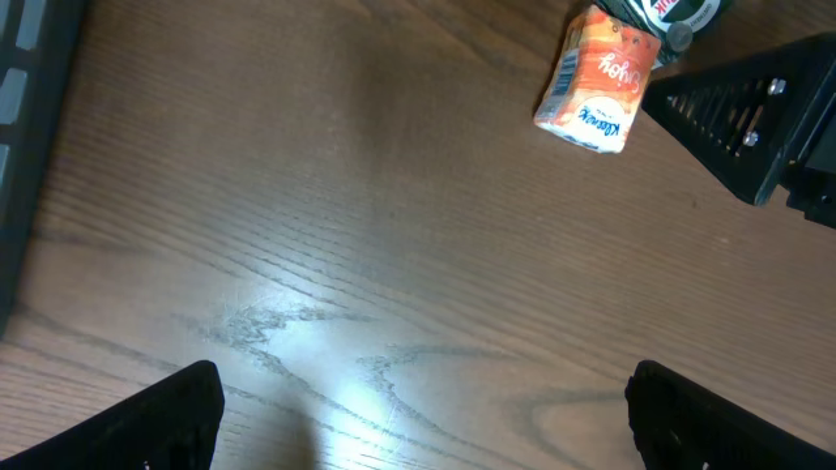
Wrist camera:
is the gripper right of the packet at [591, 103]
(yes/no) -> no
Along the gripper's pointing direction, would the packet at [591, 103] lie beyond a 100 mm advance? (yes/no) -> yes
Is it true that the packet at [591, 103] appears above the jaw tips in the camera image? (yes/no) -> yes
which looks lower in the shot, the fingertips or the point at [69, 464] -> the point at [69, 464]
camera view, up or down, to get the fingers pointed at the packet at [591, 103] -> up
